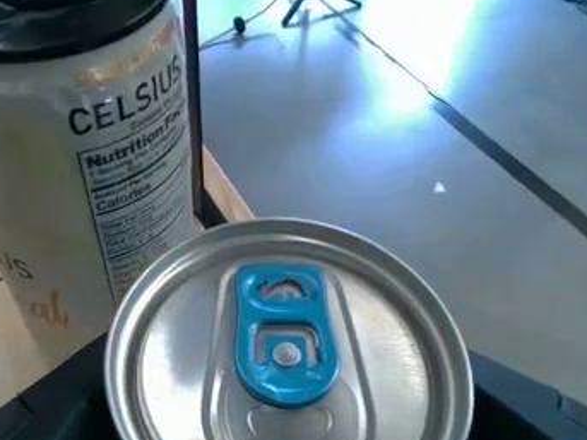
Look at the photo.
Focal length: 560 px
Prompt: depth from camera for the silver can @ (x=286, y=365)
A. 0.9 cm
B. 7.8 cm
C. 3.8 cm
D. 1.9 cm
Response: B

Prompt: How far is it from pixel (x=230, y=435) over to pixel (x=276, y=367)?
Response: 1.2 cm

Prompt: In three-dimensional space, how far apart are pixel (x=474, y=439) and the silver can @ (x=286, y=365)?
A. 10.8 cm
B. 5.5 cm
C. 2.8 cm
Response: C

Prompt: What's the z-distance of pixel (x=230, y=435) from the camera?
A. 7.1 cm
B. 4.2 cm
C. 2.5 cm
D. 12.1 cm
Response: A

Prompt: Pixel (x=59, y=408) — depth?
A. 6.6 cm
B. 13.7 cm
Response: A

